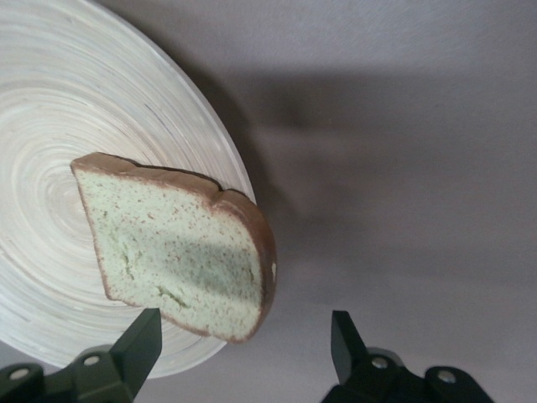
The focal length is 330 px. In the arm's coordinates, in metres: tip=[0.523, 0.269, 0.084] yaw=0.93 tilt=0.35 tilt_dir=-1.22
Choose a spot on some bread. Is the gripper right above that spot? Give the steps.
Bread: pixel (180, 256)
Going straight down, the gripper lands at: (261, 284)
Error right in the picture ≈ -0.055 m
Error up in the picture ≈ 0.007 m
Picture right, in the arm's axes = (cos(yaw), sin(yaw)) = (cos(0.93), sin(0.93)) = (0.598, 0.802)
Picture up, in the arm's axes = (-sin(yaw), cos(yaw)) = (-0.802, 0.598)
Move = error right * picture right + error up * picture up = -0.055 * (0.598, 0.802) + 0.007 * (-0.802, 0.598) = (-0.039, -0.040) m
New position = tip + move = (0.523, 0.269) + (-0.039, -0.040) = (0.484, 0.229) m
Length of the move = sqrt((-0.039)^2 + (-0.040)^2) = 0.056 m
Lined up (within 0.02 m)? 0.056 >= 0.02, so no
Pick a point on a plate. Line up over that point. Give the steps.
Plate: pixel (75, 126)
Going straight down, the gripper lands at: (261, 284)
Error right in the picture ≈ -0.138 m
Error up in the picture ≈ 0.082 m
Picture right, in the arm's axes = (cos(yaw), sin(yaw)) = (cos(0.93), sin(0.93)) = (0.598, 0.802)
Picture up, in the arm's axes = (-sin(yaw), cos(yaw)) = (-0.802, 0.598)
Move = error right * picture right + error up * picture up = -0.138 * (0.598, 0.802) + 0.082 * (-0.802, 0.598) = (-0.148, -0.062) m
New position = tip + move = (0.523, 0.269) + (-0.148, -0.062) = (0.375, 0.207) m
Length of the move = sqrt((-0.148)^2 + (-0.062)^2) = 0.160 m
Lined up already (within 0.02 m)? 0.160 >= 0.02, so no
